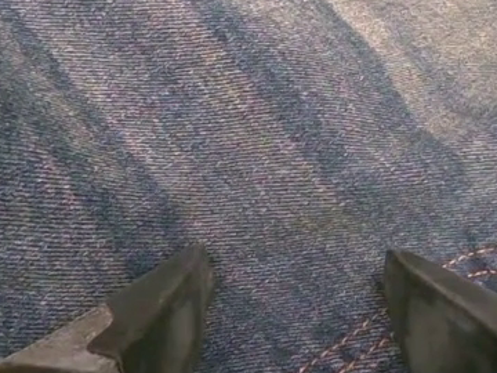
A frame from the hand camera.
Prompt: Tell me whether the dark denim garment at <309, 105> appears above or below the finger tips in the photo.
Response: above

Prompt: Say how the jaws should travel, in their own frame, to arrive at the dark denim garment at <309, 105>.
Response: 0.6 cm right, then 3.6 cm up, then 2.6 cm forward

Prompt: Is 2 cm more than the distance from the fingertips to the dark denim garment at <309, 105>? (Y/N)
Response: N

